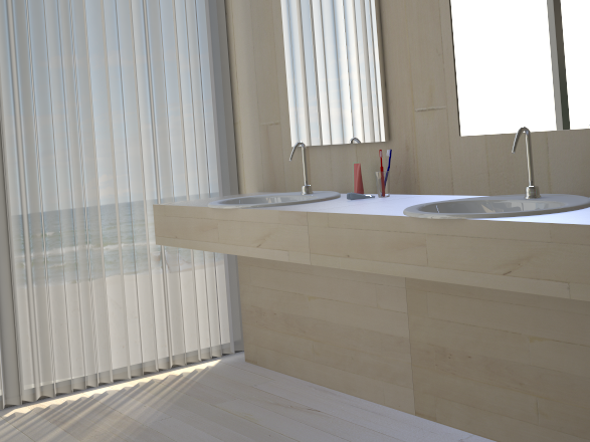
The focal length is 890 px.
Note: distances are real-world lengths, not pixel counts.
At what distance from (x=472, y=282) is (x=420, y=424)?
0.97 m

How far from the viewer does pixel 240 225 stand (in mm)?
3324

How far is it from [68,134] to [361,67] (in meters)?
1.31

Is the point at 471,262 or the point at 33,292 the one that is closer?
the point at 471,262

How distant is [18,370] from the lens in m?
3.74

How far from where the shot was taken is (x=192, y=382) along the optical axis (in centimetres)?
397

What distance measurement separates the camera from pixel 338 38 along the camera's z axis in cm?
353

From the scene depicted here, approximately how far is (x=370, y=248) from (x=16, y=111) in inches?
70.3

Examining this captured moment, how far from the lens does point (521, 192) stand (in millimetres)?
2847

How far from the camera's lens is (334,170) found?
370 cm

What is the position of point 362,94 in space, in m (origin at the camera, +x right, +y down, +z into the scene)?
(0.26, -0.49, 3.44)

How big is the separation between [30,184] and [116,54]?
0.66 meters

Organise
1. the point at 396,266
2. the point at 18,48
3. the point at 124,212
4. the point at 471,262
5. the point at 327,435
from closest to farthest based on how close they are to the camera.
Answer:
the point at 471,262 < the point at 396,266 < the point at 327,435 < the point at 18,48 < the point at 124,212

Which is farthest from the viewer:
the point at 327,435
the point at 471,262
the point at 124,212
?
the point at 124,212

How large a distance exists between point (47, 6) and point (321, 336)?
1792mm

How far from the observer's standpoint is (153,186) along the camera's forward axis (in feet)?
13.2

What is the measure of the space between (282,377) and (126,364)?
2.24 feet

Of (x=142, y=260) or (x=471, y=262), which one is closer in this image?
(x=471, y=262)

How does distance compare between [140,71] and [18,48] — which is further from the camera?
[140,71]

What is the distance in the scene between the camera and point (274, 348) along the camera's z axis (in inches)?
157

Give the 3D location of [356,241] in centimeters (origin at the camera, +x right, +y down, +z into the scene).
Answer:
(19, 6, 274)

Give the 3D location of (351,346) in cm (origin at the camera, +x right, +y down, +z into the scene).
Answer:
(22, 48, 351)

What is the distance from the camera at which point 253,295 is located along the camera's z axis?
13.5 feet
